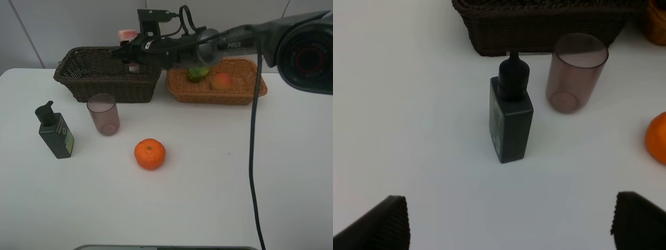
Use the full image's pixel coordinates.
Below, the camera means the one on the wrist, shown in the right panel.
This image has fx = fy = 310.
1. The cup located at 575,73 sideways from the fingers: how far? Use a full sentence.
The left-right offset of the cup located at 575,73 with respect to the end effector is 8.8 cm to the right.
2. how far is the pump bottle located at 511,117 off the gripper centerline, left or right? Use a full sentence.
I need to move sideways to line up with the pump bottle located at 511,117, and the move is 0.8 cm to the right.
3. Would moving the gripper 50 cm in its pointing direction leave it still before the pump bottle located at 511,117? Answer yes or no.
No
